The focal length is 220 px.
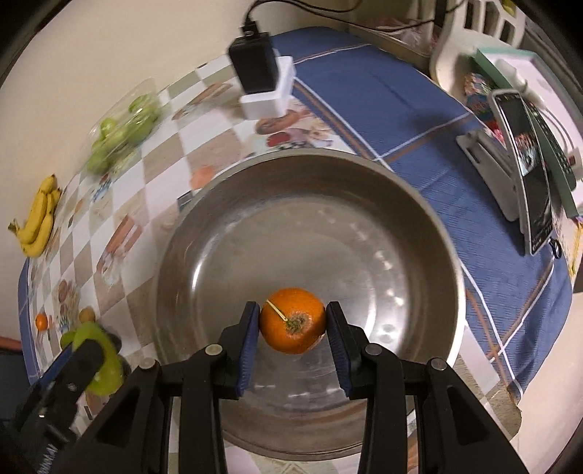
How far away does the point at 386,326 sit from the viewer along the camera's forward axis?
151mm

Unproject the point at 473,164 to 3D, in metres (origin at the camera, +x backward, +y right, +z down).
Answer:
(-0.170, 0.200, -0.094)

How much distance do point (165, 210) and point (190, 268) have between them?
83 millimetres

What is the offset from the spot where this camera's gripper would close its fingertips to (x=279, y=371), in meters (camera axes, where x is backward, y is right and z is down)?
(-0.027, -0.010, 0.058)

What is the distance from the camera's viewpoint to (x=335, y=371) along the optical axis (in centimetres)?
14.9

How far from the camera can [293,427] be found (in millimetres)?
132

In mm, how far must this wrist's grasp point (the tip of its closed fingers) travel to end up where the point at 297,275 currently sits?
48

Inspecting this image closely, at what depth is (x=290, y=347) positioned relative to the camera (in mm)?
107

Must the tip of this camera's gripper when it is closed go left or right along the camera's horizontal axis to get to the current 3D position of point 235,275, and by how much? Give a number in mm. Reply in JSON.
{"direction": "left", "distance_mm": 47}

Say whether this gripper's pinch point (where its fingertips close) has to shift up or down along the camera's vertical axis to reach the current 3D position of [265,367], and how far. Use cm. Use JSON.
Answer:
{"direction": "down", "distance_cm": 5.6}

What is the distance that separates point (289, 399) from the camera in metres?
0.148

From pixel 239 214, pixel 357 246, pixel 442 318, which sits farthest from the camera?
pixel 239 214

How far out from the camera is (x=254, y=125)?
0.747 ft

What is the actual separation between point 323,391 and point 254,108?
0.931 ft

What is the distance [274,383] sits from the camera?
154mm

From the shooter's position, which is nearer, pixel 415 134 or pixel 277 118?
pixel 415 134

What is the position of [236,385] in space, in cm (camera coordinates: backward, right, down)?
(-6.2, -1.8, 4.4)

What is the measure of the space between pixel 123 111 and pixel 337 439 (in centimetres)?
55.5

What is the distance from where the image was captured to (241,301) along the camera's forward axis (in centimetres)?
17.6

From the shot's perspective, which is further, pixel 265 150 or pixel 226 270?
pixel 265 150

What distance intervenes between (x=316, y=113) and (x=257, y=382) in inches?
10.72

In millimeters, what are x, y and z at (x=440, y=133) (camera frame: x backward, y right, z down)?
(-185, 170, -132)

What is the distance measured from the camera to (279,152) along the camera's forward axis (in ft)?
0.555

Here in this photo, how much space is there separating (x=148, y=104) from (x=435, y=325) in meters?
0.423

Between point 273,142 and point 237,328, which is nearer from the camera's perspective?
point 237,328

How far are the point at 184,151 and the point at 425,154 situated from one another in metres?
0.276

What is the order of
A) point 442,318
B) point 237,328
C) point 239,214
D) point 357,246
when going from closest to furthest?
point 237,328 < point 442,318 < point 357,246 < point 239,214
